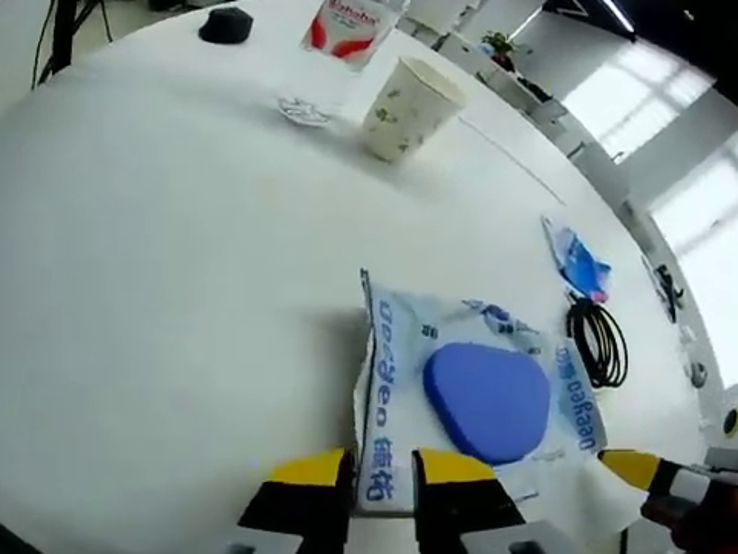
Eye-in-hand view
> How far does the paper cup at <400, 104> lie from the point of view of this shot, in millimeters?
222 mm.
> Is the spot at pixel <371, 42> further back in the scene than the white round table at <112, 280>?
Yes.
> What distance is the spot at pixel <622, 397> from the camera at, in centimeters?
29.9 cm.
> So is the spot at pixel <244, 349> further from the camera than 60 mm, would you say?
Yes.
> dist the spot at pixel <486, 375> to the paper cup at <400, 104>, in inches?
7.9 in.
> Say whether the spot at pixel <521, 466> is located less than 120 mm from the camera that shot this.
No.
